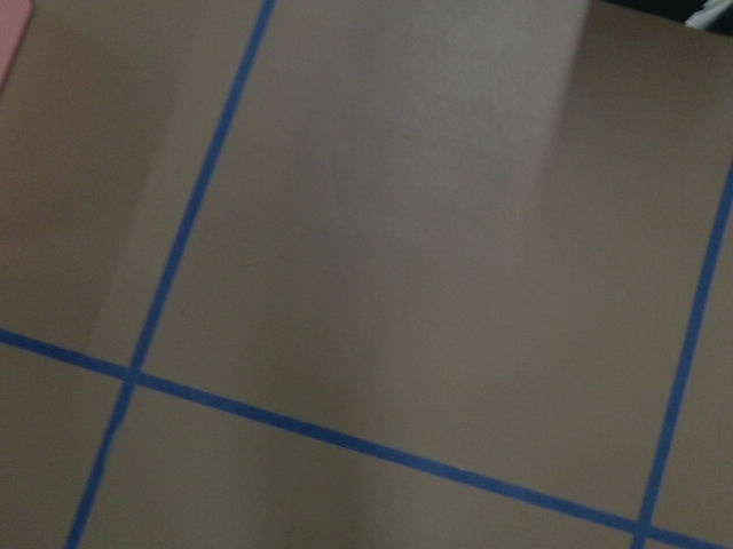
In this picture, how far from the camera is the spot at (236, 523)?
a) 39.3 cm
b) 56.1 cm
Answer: a
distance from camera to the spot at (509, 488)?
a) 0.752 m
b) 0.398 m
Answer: b
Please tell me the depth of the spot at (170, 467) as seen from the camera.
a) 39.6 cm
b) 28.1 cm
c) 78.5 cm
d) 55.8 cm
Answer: a
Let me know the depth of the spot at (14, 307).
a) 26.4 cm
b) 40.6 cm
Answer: b
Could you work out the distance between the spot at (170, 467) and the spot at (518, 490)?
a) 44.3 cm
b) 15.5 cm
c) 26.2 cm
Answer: c
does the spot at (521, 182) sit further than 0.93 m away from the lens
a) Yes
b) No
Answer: b
